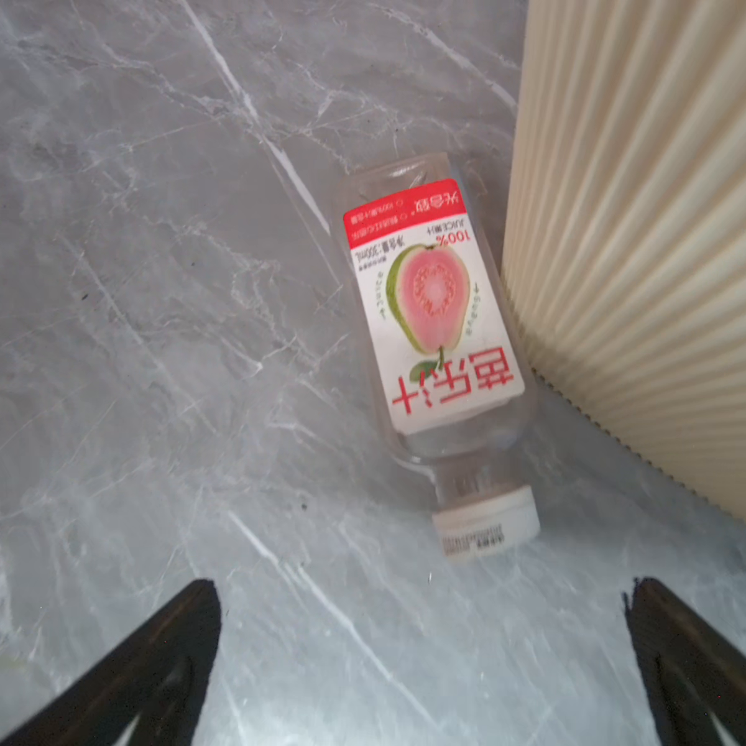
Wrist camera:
**the guava label, width**
around 5.1 cm

**How far does the guava label extend at its longest?**
around 9.3 cm

